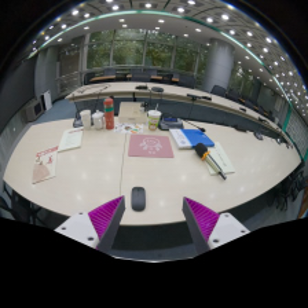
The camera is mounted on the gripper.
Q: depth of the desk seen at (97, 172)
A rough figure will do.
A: ~54 cm
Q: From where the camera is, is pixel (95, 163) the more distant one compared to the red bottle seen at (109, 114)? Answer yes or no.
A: no
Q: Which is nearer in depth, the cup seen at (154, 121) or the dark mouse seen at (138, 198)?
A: the dark mouse
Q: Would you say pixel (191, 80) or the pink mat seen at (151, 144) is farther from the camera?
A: pixel (191, 80)
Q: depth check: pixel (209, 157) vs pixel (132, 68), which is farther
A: pixel (132, 68)
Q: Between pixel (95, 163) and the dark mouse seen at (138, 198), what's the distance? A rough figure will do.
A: ~31 cm
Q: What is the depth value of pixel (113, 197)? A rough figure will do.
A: ~46 cm
